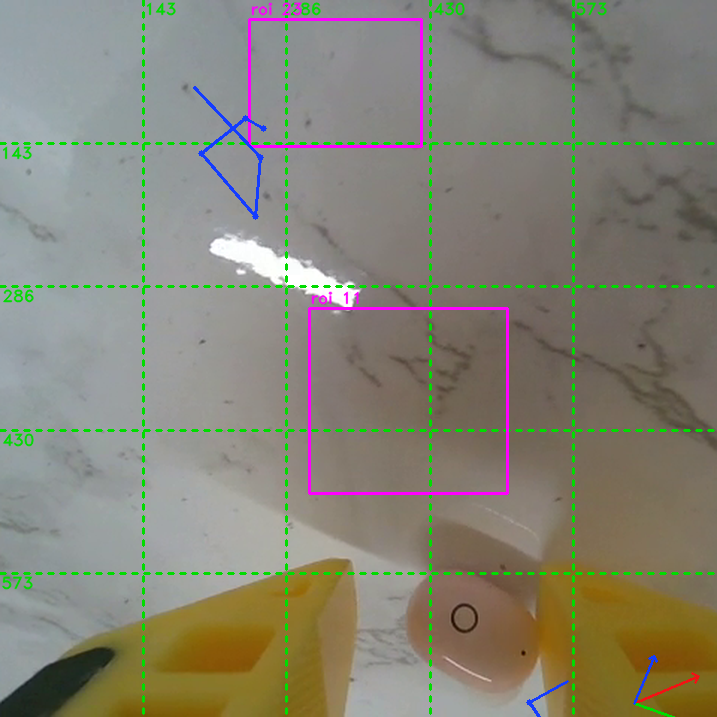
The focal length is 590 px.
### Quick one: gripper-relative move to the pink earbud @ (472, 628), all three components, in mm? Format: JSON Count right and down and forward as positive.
{"right_mm": 3, "down_mm": 4, "forward_mm": -6}

